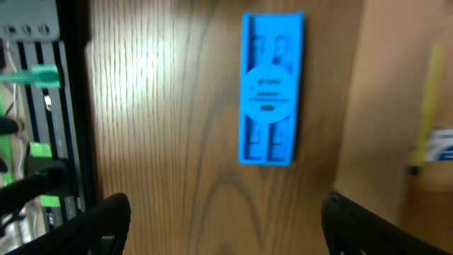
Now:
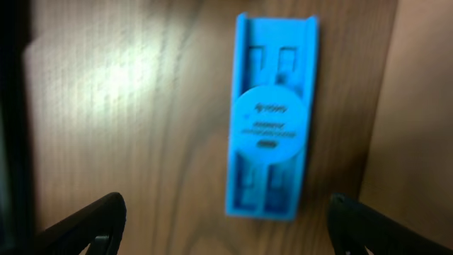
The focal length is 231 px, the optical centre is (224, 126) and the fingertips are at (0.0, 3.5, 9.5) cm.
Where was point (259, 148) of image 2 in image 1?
[261, 111]
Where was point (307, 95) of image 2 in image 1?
[296, 71]
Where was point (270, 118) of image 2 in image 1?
[268, 89]
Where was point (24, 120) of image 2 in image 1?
[86, 100]
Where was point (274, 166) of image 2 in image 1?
[274, 124]
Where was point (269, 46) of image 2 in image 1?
[267, 36]
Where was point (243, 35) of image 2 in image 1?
[247, 28]
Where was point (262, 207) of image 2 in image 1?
[265, 157]
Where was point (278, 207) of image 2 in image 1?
[278, 156]
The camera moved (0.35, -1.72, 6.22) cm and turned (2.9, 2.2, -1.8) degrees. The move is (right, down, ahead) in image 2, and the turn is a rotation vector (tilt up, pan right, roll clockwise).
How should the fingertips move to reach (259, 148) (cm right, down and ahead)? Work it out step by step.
In image 1: (261, 111)
Lens distortion: small
Corrected for the turn = (261, 111) rotated by (-2.9, -2.2, 1.8) degrees = (252, 124)
Shift in y = 124 - 148 = -24 px
Pixels from centre = 124 - 126 = -2 px
Depth = (focal length * move down - pixels from centre * move ahead) / shift = (231 * (-1.72) - (-2) * 6.22) / (-24) = (-397.32 - (-12.44)) / (-24) = -384.88 / (-24) = 16.0 cm
Right of the camera = (x - centre x) * depth / focal length = (259 - 224) * 16.0 / 231 = 2.4 cm
Down from the camera = (y - centre y) * depth / focal length = (148 - 126) * 16.0 / 231 = 1.5 cm
Offset = (right, down, depth) - fingertips = (2.4, 1.5, 16.0) - (0.0, 3.5, 9.5) = (2.4, -2.0, 6.5) cm
Would closing now pinch that exact spot? no
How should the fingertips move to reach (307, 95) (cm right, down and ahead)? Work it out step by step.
In image 1: (296, 71)
Lens distortion: small
Corrected for the turn = (296, 71) rotated by (-2.9, -2.2, 1.8) degrees = (287, 86)
Shift in x = 287 - 307 = -20 px
Pixels from centre = 287 - 224 = 63 px
Depth = (focal length * move right - pixels from centre * move ahead) / shift = (231 * 0.35 - 63 * 6.22) / (-20) = (80.85 - 391.86) / (-20) = -311.01 / (-20) = 15.6 cm
Right of the camera = (x - centre x) * depth / focal length = (307 - 224) * 15.6 / 231 = 5.6 cm
Down from the camera = (y - centre y) * depth / focal length = (95 - 126) * 15.6 / 231 = -2.1 cm
Offset = (right, down, depth) - fingertips = (5.6, -2.1, 15.6) - (0.0, 3.5, 9.5) = (5.6, -5.6, 6.1) cm
Would closing now pinch that exact spot? no
